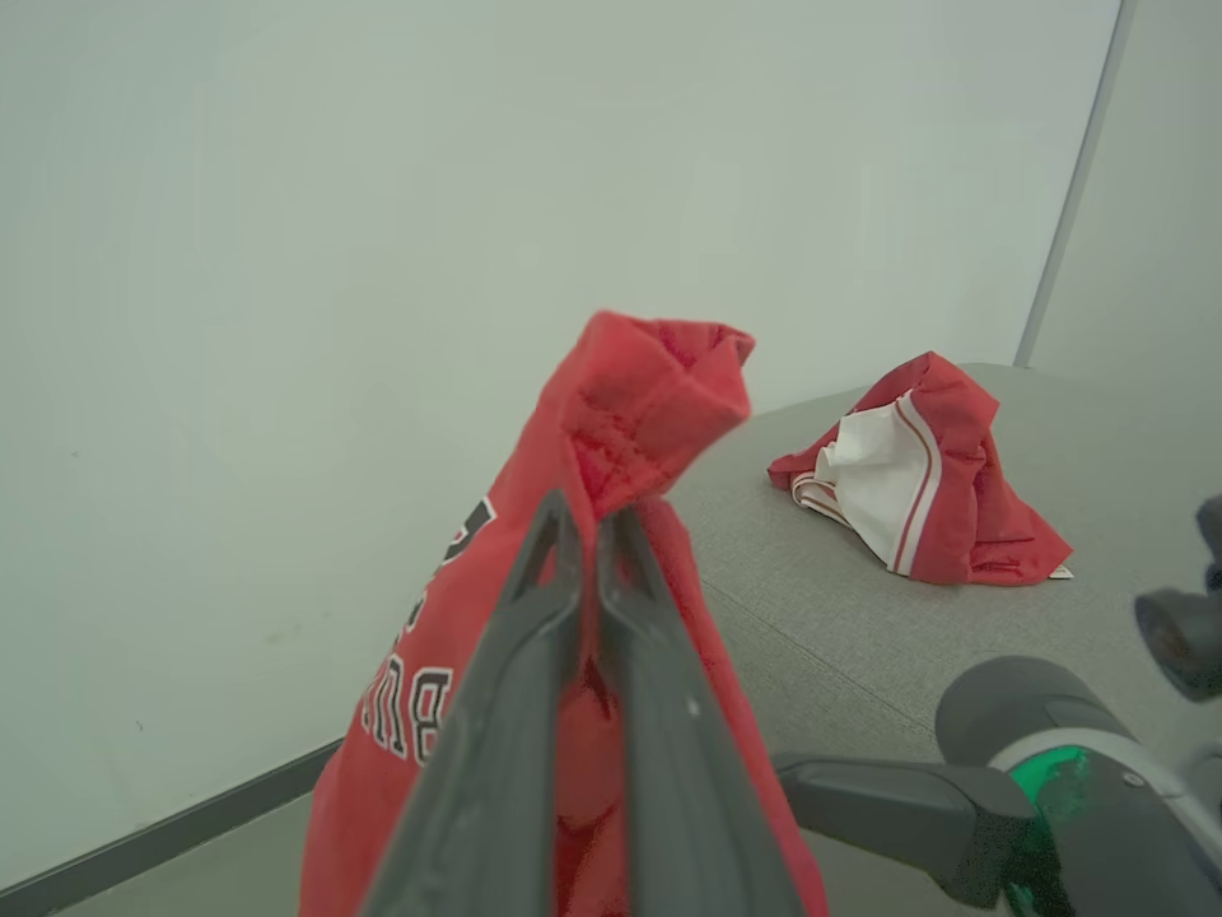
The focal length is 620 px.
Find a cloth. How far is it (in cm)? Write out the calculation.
Position in the image: (901, 475)
Edge pixels: (855, 405), (992, 584)
Span in the image = √((992 − 855)² + (584 − 405)²) = 225 px
Real span ≈ 17.7 cm
Depth = focal length × real span ÷ span in the image = 620 × 17.7 ÷ 225 = 48.8 cm
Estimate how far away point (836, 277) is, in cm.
94.1
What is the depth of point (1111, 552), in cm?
53.5
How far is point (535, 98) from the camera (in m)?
0.551
